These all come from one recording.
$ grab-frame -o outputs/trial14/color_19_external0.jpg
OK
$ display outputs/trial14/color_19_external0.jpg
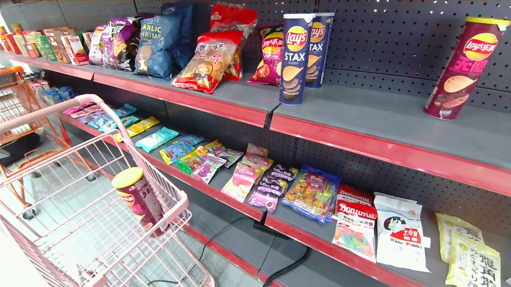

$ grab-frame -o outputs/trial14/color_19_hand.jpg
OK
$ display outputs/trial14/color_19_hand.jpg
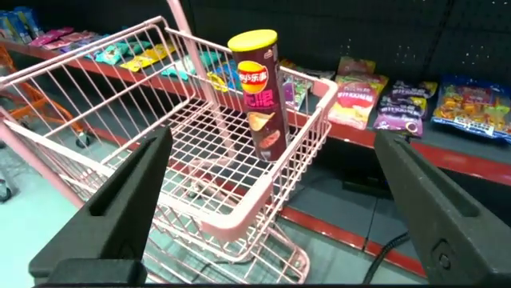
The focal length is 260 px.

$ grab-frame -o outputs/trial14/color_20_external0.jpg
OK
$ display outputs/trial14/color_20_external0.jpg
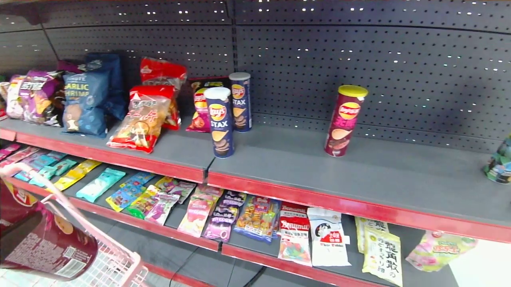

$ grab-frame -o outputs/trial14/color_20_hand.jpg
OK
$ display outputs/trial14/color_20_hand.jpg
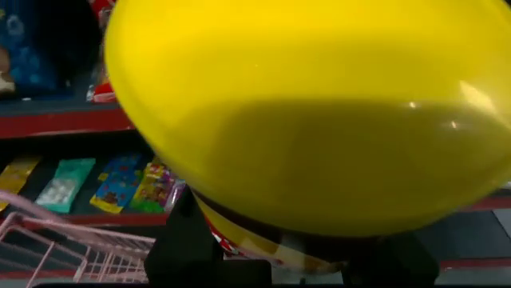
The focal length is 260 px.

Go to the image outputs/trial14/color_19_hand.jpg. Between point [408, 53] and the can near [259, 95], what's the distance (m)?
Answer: 0.600 metres
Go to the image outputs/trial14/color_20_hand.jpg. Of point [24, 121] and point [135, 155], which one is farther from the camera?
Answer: point [135, 155]
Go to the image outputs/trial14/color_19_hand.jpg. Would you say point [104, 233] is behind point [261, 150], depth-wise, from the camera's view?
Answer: no
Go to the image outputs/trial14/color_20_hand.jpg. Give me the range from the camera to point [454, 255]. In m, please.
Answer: 1.005 metres
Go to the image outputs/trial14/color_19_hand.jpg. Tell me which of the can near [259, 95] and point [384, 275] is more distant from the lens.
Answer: point [384, 275]
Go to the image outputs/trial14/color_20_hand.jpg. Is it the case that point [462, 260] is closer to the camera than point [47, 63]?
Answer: no
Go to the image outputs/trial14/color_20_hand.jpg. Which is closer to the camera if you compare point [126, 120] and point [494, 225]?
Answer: point [126, 120]
